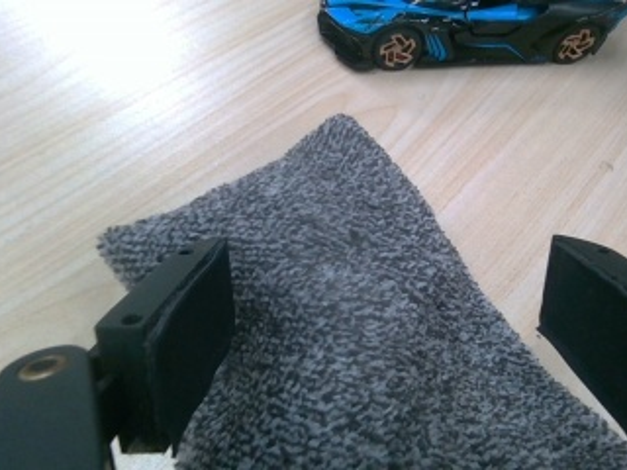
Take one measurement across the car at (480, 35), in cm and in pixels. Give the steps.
True span ≈ 13.6 cm
Edges: (322, 35), (606, 35)
Span in the image = 606 − 322 = 284 px
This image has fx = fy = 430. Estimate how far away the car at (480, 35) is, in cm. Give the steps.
Distance from the camera = focal length × true span ÷ span in the image = 430 × 13.6 ÷ 284 = 20.6 cm
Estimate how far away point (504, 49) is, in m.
0.204
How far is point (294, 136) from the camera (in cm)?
17.8
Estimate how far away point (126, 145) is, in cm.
17.0
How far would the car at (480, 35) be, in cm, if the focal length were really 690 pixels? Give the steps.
Distance from the camera = focal length × true span ÷ span in the image = 690 × 13.6 ÷ 284 = 33.0 cm
